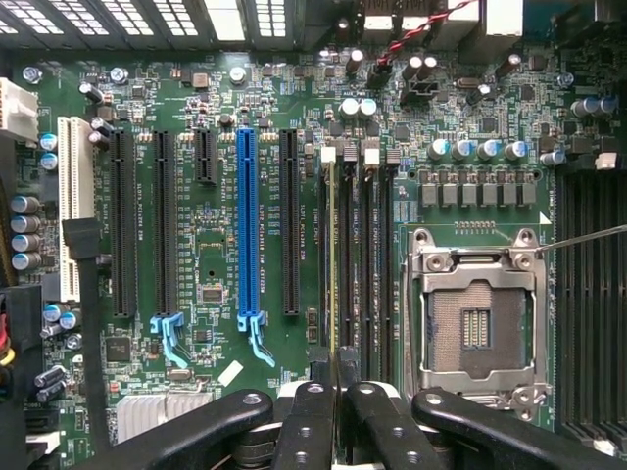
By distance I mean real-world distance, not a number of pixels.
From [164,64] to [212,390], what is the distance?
6.63 inches

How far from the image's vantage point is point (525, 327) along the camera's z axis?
0.203m

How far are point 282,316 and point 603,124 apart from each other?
0.201m

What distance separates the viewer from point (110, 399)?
0.640 ft

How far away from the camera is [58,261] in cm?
19.3

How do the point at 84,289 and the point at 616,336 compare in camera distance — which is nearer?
the point at 84,289

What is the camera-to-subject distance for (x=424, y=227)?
0.660 ft

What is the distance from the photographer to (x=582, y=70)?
0.205 metres

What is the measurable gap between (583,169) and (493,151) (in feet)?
0.144

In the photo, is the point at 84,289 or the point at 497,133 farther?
the point at 497,133

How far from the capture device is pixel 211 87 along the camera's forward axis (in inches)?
7.71

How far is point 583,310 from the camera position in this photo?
0.668ft

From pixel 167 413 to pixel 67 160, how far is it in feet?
0.429

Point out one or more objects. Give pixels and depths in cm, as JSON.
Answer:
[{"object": "vents", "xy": [224, 15], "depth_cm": 16.7}, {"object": "motherboard", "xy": [215, 224], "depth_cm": 19.7}]

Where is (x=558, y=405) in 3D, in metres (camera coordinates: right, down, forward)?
(0.132, 0.089, 0.205)

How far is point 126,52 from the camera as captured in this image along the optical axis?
19.4 cm

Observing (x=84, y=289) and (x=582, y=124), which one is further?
(x=582, y=124)

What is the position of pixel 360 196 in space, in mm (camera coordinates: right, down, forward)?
(24, -22, 198)
